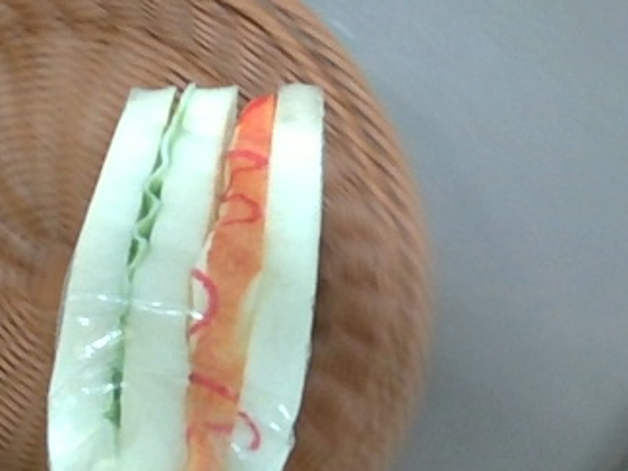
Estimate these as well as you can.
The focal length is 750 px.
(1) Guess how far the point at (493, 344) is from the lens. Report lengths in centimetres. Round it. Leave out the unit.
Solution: 34
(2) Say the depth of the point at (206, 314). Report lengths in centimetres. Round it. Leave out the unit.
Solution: 14
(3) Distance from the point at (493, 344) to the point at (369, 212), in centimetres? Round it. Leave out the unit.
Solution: 10
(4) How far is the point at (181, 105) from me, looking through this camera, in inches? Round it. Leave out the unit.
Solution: 7
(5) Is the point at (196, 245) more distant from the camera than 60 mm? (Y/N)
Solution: Y.
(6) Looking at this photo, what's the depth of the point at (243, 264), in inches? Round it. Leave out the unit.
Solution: 6
